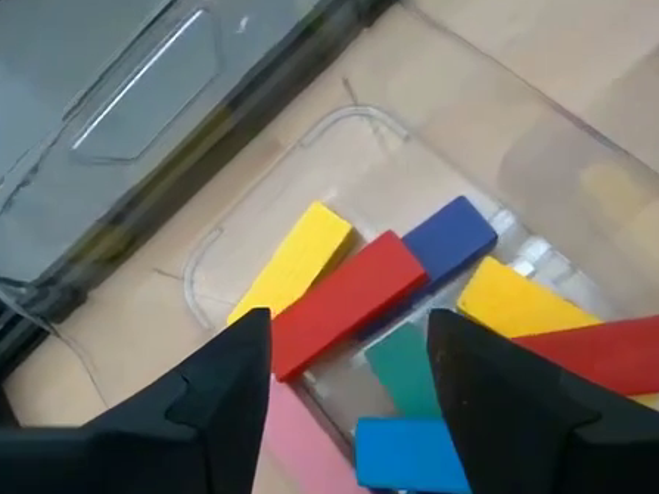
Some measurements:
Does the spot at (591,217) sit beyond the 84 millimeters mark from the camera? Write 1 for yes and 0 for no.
1
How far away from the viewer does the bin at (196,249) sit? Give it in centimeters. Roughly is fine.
26 centimeters.
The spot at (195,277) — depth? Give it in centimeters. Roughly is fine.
25 centimeters.
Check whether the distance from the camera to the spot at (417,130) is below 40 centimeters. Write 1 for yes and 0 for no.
1
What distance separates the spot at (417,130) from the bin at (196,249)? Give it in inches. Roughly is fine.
5 inches.
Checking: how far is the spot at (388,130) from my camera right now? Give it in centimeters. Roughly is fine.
24 centimeters.
